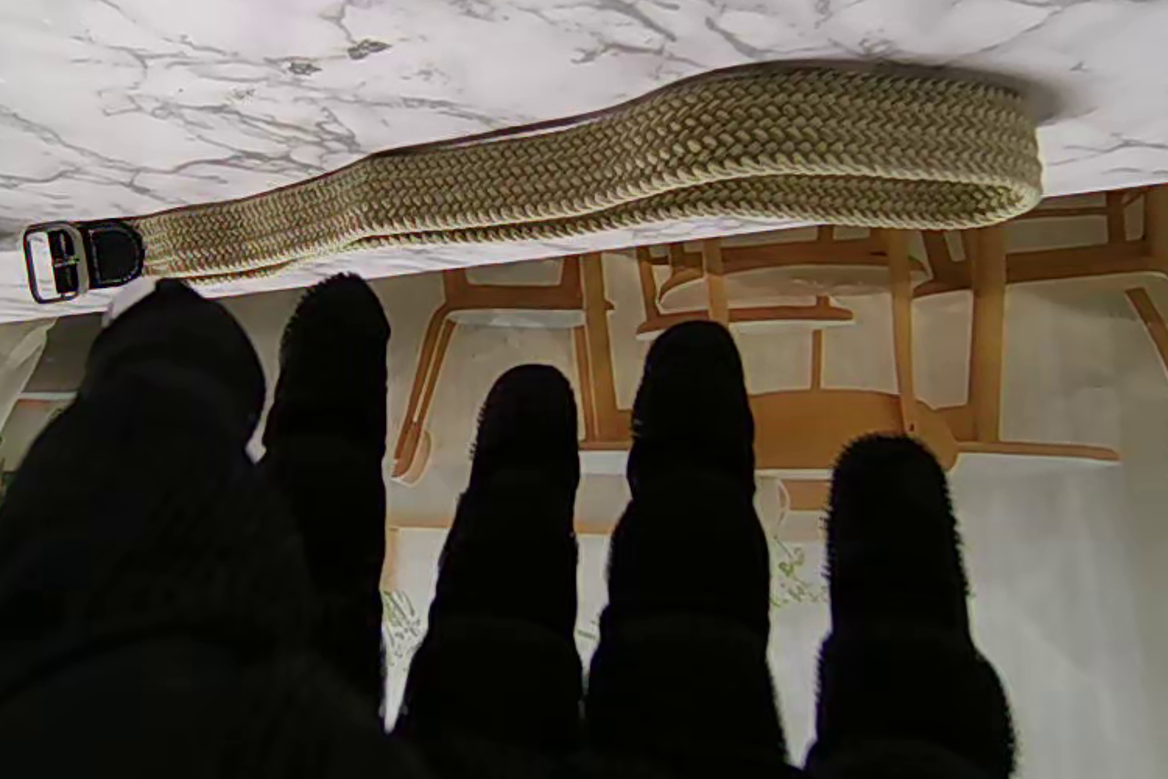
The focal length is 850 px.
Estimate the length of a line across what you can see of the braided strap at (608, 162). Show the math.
True size ~ 27.3 cm
Endpoints: (286, 185), (1034, 134)
Apparent size = sqrt((1034 - 286)**2 + (185 - 134)**2) = 750 px
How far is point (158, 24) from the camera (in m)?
0.227
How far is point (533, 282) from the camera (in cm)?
71.3
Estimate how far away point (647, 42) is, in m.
0.239
